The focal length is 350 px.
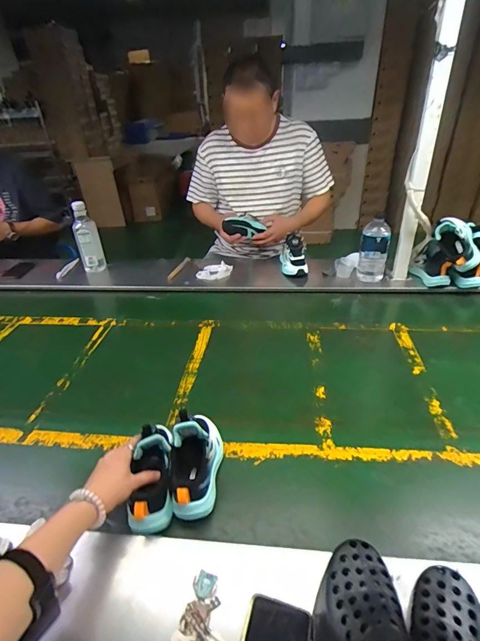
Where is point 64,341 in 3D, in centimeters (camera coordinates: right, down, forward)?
(-48.7, 5.9, 97.9)

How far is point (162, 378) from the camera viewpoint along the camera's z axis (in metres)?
0.79

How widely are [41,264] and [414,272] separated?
4.205ft

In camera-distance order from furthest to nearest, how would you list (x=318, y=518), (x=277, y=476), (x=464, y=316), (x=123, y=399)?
(x=464, y=316) → (x=123, y=399) → (x=277, y=476) → (x=318, y=518)

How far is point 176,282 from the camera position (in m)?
1.23

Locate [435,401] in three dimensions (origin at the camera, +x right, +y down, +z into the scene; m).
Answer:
(0.405, 0.168, 0.730)

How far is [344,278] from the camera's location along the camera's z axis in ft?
3.91

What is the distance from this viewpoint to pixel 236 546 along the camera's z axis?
50.5 cm

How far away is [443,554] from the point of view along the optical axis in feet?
1.63

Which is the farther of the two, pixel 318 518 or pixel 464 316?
pixel 464 316

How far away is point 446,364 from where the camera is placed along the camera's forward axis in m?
0.82

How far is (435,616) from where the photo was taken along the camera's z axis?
13.80 inches

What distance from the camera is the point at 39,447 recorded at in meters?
0.68

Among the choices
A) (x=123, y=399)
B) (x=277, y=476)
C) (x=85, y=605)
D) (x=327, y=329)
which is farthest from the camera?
(x=327, y=329)

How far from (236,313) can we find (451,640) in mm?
906

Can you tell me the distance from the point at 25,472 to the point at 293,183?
1301mm

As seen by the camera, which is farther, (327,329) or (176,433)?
(327,329)

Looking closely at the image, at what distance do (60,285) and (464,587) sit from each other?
4.091ft

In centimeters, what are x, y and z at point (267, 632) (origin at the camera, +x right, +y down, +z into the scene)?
(3.2, 35.9, 40.6)

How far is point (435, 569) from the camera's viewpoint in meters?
0.39

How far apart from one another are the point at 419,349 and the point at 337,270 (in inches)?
16.31

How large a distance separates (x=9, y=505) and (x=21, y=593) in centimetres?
28.4

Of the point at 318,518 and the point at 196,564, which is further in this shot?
the point at 318,518
